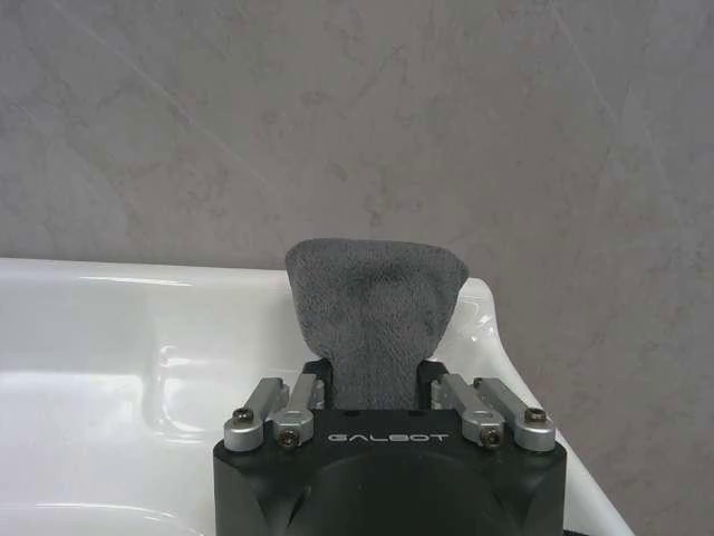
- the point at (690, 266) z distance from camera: 0.331 metres
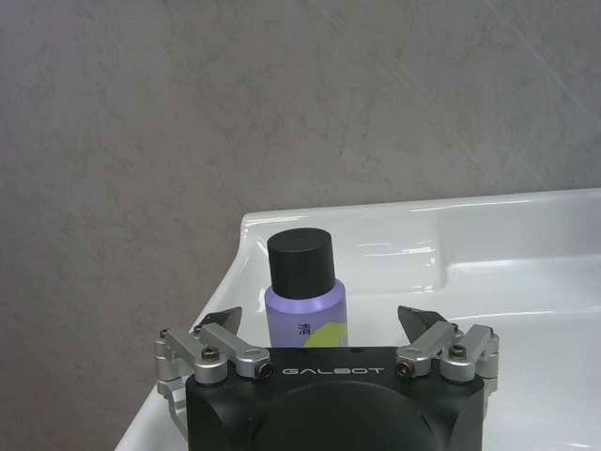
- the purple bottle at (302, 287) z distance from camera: 0.178 metres
